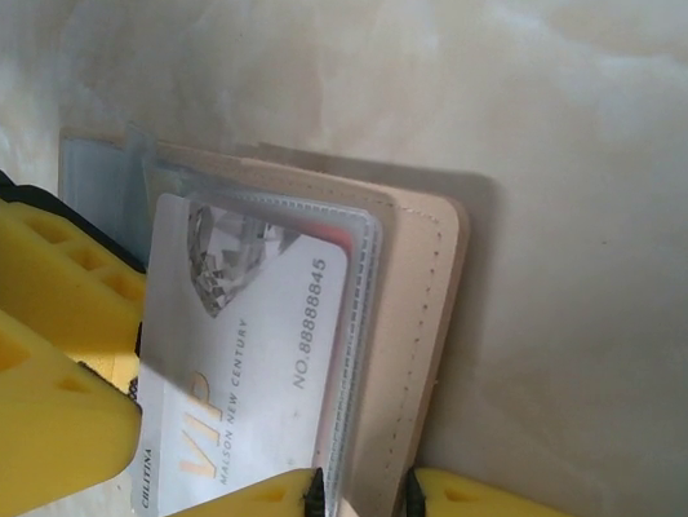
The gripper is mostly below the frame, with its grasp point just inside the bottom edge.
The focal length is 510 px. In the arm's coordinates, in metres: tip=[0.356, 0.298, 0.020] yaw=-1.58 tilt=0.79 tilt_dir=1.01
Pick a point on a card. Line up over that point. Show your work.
Card: pixel (243, 301)
Spot straight below the gripper: (366, 493)
Gap right in the picture ≈ -0.025 m
Gap up in the picture ≈ 0.035 m
Picture right, in the arm's axes = (cos(yaw), sin(yaw)) = (cos(-1.58), sin(-1.58)) = (-0.009, -1.000)
Picture up, in the arm's axes = (-sin(yaw), cos(yaw)) = (1.000, -0.009)
Move = gap right * picture right + gap up * picture up = -0.025 * (-0.009, -1.000) + 0.035 * (1.000, -0.009) = (0.035, 0.025) m
New position = tip + move = (0.356, 0.298) + (0.035, 0.025) = (0.391, 0.323) m
Distance to move = sqrt(0.035^2 + 0.025^2) = 0.043 m
Lined up already (within 0.02 m)? 0.043 >= 0.02, so no
